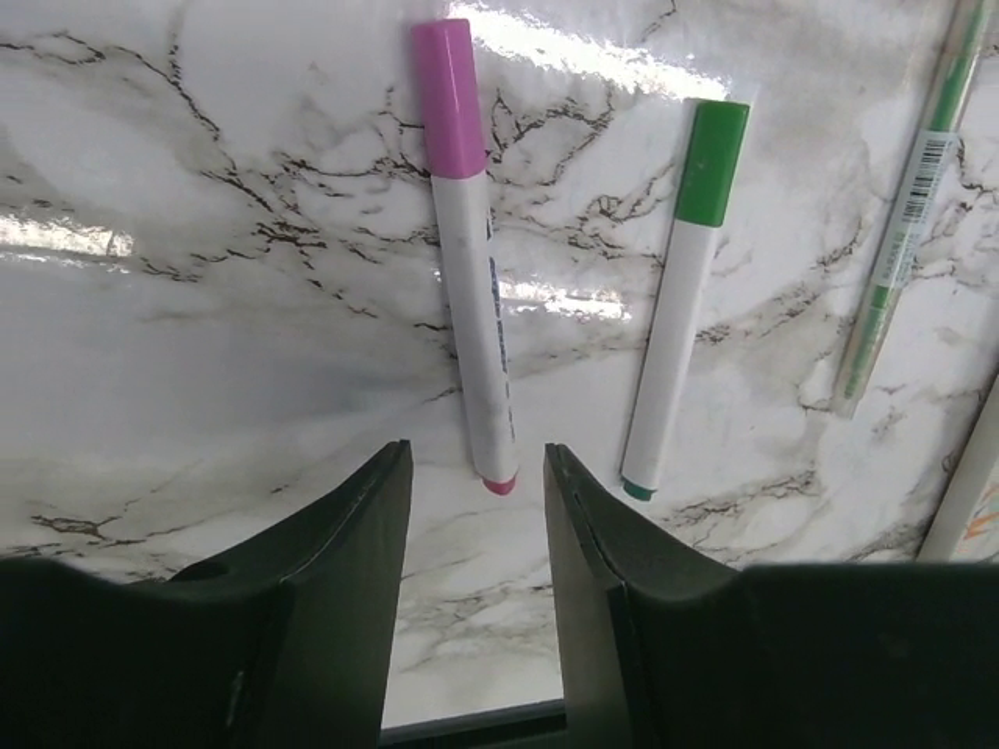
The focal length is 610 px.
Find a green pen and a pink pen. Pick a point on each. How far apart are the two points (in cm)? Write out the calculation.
Green pen: pixel (675, 345), depth: about 18.1 cm
Pink pen: pixel (470, 312), depth: about 15.9 cm
Difference across the image: about 6.0 cm
Depth difference = 18.1 - 15.9 = 2.2 cm
Straight-line distance = sqrt(difference across the image^2 + depth difference^2) = sqrt(6.0^2 + 2.2^2) = 6.4 cm
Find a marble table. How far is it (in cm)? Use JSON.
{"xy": [189, 359], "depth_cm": 14.2}
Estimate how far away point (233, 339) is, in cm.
14.4
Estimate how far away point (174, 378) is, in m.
0.143
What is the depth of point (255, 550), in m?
0.083
